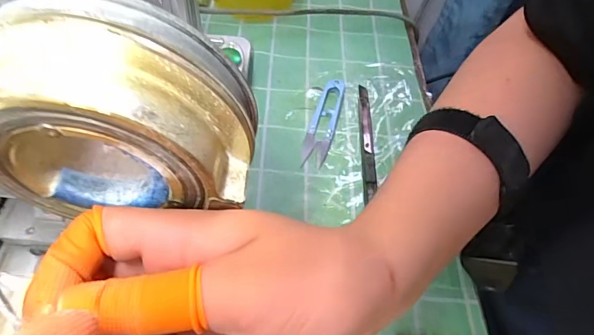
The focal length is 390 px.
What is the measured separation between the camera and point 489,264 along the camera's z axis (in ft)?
0.843

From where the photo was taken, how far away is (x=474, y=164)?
22.2cm

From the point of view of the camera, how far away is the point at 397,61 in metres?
0.427

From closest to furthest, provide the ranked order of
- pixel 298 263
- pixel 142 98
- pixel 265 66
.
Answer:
pixel 142 98 < pixel 298 263 < pixel 265 66

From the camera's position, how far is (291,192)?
0.327 metres

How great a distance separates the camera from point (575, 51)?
0.795ft

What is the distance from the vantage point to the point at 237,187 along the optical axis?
0.168 m

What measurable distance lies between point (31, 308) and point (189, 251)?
56 millimetres

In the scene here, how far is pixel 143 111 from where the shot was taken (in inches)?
4.92

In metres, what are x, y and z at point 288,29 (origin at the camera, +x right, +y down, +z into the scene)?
(-0.010, -0.155, 0.434)

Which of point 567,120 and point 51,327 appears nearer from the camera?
point 51,327

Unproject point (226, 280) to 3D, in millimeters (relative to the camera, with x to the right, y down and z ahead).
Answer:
(-25, 39, 137)

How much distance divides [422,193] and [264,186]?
0.158 m

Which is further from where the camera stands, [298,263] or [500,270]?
[500,270]

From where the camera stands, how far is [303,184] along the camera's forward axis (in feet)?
1.090

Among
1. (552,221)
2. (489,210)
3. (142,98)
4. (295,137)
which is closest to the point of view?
(142,98)

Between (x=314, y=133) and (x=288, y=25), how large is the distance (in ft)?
0.502

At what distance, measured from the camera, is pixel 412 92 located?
400 millimetres

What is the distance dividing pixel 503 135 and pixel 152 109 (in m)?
0.194

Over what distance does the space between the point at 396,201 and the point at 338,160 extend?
0.157 metres

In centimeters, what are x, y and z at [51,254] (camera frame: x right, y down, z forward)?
(-9.3, 3.3, 14.4)

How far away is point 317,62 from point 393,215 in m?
0.265

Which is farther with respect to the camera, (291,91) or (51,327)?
(291,91)
